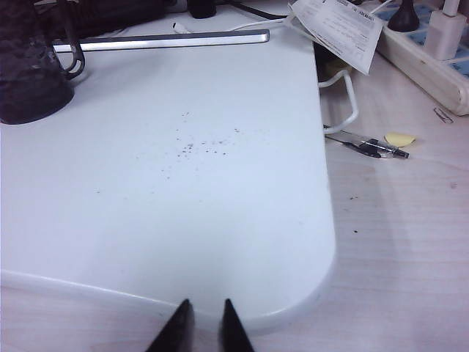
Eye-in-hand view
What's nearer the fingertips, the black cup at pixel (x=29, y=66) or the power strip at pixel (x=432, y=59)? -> The black cup
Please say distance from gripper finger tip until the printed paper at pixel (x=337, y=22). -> 37.6 centimeters
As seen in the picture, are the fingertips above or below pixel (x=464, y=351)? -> Above
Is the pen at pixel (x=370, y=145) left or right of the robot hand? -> Right
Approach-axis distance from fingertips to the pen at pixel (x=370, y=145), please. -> 21.4 centimeters
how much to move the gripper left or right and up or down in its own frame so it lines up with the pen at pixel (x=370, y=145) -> Right 12.5 centimeters, down 5.5 centimeters
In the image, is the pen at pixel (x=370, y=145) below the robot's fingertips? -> No
